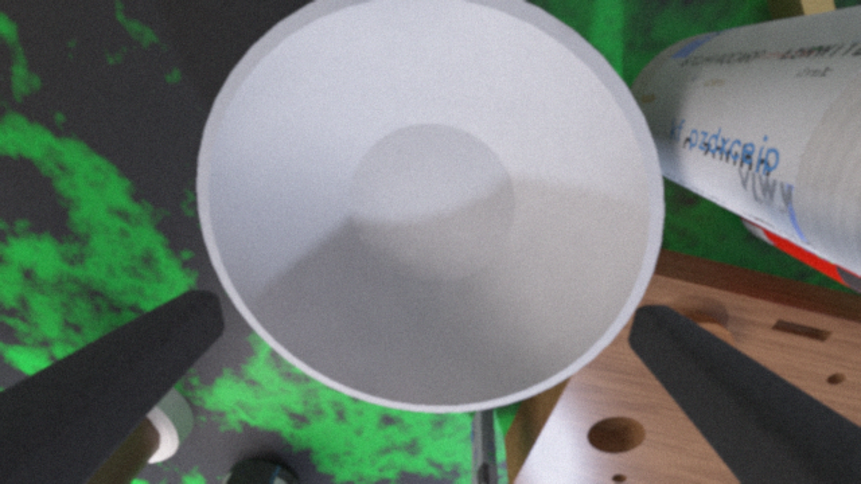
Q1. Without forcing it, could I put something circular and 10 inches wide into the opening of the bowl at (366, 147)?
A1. No.

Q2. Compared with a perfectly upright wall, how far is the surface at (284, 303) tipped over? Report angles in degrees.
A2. 27

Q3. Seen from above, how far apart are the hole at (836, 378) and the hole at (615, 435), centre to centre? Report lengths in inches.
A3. 4

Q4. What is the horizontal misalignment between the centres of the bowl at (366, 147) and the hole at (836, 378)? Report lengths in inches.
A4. 8

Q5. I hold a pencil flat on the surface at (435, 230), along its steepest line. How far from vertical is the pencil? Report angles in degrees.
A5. 90

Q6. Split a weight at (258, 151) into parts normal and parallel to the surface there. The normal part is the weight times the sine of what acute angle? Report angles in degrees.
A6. 32

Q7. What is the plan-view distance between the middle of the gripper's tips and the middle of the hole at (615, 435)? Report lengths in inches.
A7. 6

